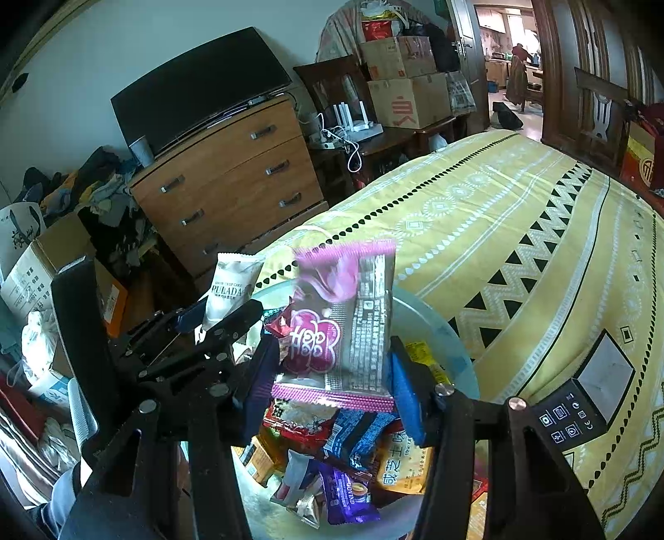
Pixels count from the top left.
Measure the width of the pink packet @ (335, 364) from the image.
4.5 cm
Camera distance of the blue snack packet @ (356, 430)?
18.6 cm
What distance separates the wooden dresser @ (238, 184) from the pink packet @ (335, 364)?
104.1 cm
Which is nearer to us in this shot, the purple packet @ (344, 488) or the wooden dresser @ (238, 184)?
the purple packet
